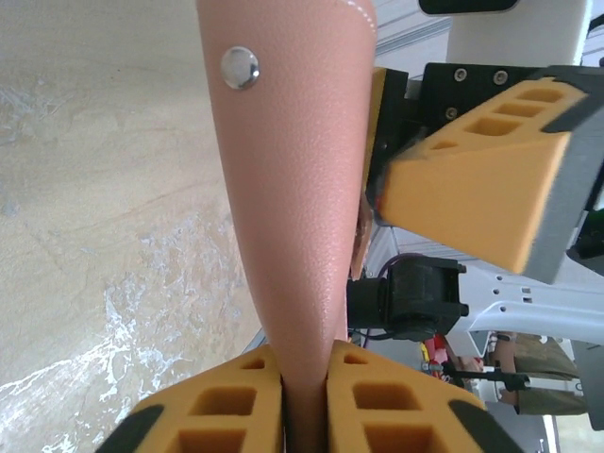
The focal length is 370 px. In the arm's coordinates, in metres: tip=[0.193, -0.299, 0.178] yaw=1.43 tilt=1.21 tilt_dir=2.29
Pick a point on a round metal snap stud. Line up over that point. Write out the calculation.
Round metal snap stud: at (240, 68)
Going straight down, the gripper lands at: (3, 352)
Error right in the picture ≈ -0.050 m, ignoring height (the point only appears right of the landing spot because of the viewpoint)
Error up in the picture ≈ 0.045 m
Picture right, in the arm's axes = (cos(yaw), sin(yaw)) = (cos(1.43), sin(1.43)) = (0.140, 0.990)
Picture up, in the arm's axes = (-sin(yaw), cos(yaw)) = (-0.990, 0.140)
Move = error right × picture right + error up × picture up = -0.050 × (0.140, 0.990) + 0.045 × (-0.990, 0.140) = (-0.052, -0.043) m
Goal = tip + move = (0.193, -0.299) + (-0.052, -0.043) = (0.141, -0.342) m
Length of the move = √((-0.052)² + (-0.043)²) = 0.067 m
Lined up already (within 0.02 m)? 0.067 ≥ 0.02, so no
